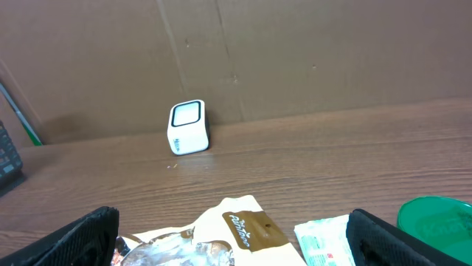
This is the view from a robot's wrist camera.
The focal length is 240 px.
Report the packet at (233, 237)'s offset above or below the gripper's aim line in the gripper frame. 15.7 cm down
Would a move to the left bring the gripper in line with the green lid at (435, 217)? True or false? false
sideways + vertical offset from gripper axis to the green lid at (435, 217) 15.7 cm right and 6.6 cm down
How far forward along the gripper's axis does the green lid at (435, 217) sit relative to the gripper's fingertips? 7.0 cm
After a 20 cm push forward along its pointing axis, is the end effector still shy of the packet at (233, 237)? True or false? false
